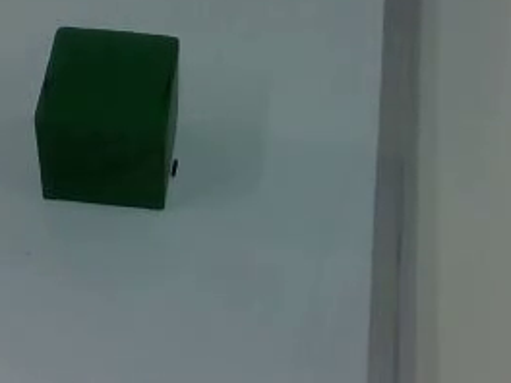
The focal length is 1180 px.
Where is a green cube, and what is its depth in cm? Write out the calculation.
Location: (109, 118)
Endpoints: (100, 204), (112, 32)
Size in the image = sqrt((112 - 100)^2 + (204 - 32)^2) = 172 px
Actual size: about 6.8 cm
Distance from the camera = focal length * actual size / size in the image = 1180 * 6.8 / 172 = 46.7 cm
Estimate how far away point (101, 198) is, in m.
0.463
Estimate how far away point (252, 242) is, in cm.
45.6
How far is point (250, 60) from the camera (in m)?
0.520
